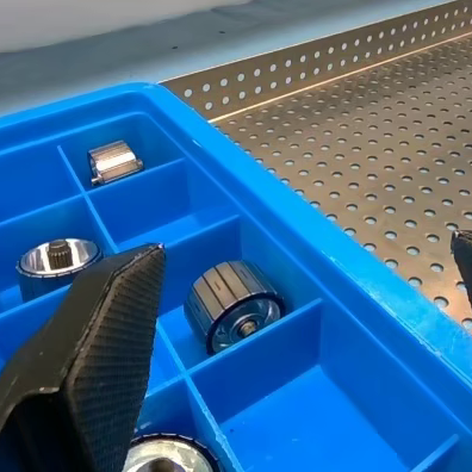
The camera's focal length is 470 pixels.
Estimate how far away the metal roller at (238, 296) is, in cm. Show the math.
True size: about 3.1 cm
Opposite edges: (191, 323), (267, 281)
Size in pixels = sqrt((267 - 191)^2 + (323 - 281)^2) = 87 px
Depth = focal length * true size / size in pixels = 470 * 3.1 / 87 = 16.7 cm
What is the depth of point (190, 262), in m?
0.19
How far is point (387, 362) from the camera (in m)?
0.13
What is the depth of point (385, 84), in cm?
37.2
